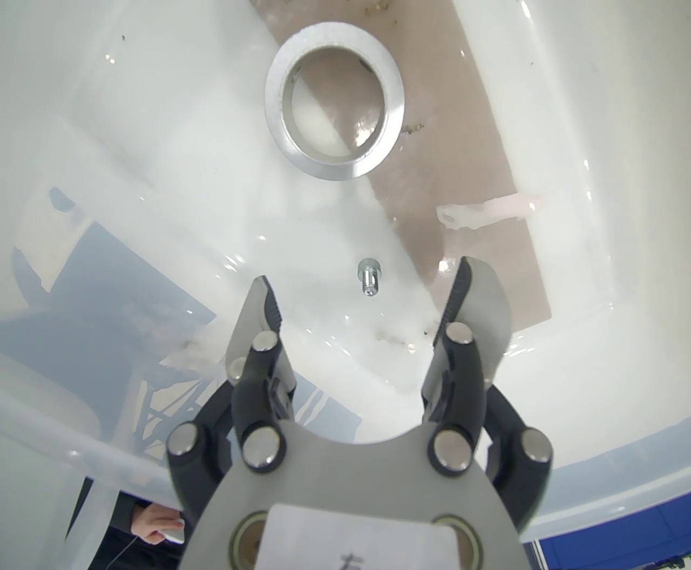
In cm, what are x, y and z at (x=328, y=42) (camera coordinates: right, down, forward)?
(-1.0, -7.6, 8.4)

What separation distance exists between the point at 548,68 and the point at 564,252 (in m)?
0.094

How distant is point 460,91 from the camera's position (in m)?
0.103

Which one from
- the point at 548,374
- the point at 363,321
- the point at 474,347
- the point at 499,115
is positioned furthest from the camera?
the point at 548,374

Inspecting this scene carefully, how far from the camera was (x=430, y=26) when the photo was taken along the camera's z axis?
9.1 cm

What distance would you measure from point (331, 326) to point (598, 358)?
21.4 centimetres

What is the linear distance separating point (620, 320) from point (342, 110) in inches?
9.08

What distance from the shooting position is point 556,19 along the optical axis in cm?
9.0

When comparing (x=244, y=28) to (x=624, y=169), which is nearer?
(x=244, y=28)

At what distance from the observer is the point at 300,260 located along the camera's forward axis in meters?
0.141

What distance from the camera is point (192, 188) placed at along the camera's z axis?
117 mm

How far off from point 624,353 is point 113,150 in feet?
1.179

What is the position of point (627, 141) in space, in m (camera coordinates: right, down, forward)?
(0.125, -0.060, 0.115)

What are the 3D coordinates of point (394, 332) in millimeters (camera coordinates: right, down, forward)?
(25, 42, 174)

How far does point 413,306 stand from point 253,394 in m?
0.113

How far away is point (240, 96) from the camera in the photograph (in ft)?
0.325

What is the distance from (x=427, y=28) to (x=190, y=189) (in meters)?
0.119

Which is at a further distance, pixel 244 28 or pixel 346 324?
pixel 346 324

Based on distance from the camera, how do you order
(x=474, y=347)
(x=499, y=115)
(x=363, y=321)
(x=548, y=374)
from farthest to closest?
(x=548, y=374) > (x=363, y=321) > (x=499, y=115) > (x=474, y=347)

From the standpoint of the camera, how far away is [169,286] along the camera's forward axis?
0.479 ft

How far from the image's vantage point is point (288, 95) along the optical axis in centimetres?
9.6

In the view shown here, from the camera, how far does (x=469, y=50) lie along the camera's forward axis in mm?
95

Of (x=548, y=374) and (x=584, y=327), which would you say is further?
(x=548, y=374)
